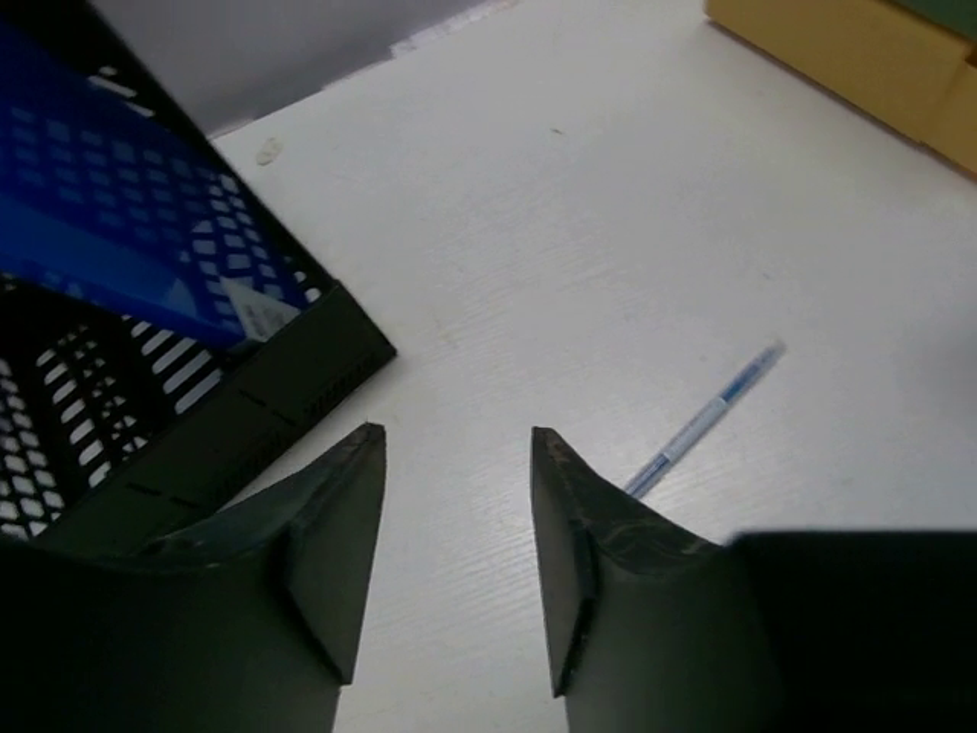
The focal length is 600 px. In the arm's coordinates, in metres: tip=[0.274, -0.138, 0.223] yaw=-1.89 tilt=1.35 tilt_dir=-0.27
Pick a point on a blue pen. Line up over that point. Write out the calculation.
Blue pen: at (693, 431)
Going straight down, the gripper lands at: (553, 569)
Offset right in the picture ~ 0.086 m
Offset up in the picture ~ 0.075 m
Picture right, in the arm's axes = (cos(yaw), sin(yaw)) = (cos(-1.89), sin(-1.89)) = (-0.314, -0.949)
Picture up, in the arm's axes = (-sin(yaw), cos(yaw)) = (0.949, -0.314)
Move = offset right * picture right + offset up * picture up = 0.086 * (-0.314, -0.949) + 0.075 * (0.949, -0.314) = (0.044, -0.105) m
Goal = tip + move = (0.274, -0.138) + (0.044, -0.105) = (0.318, -0.243) m
Length of the move = sqrt(0.044**2 + (-0.105)**2) = 0.114 m
Lined up before the move (within 0.02 m)? 0.114 >= 0.02, so no
